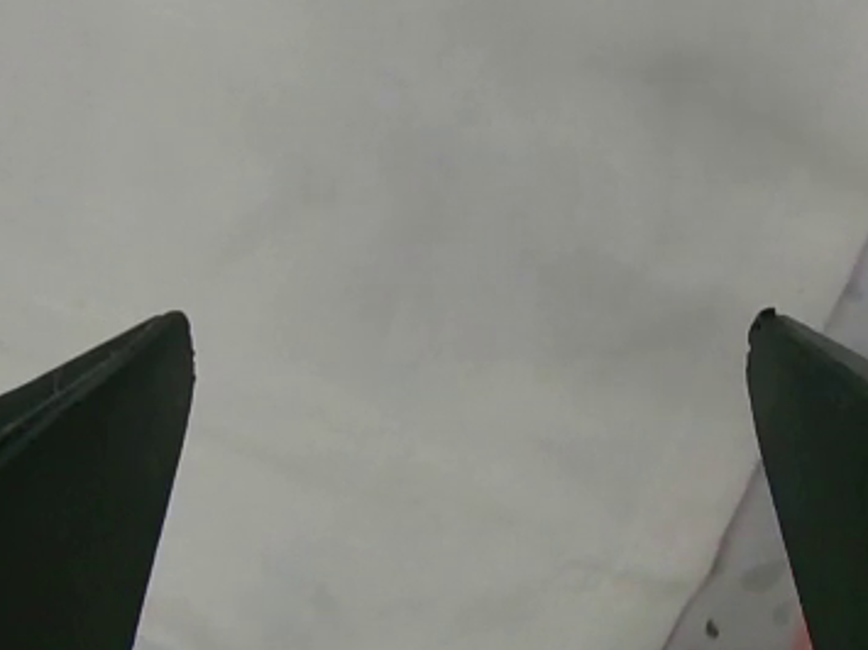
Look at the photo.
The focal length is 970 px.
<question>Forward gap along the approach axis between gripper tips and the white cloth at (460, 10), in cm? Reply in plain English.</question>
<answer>13.0 centimetres ahead.</answer>
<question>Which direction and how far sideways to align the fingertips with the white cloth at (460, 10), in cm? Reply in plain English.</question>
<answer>Something like 0.3 centimetres to the left.</answer>
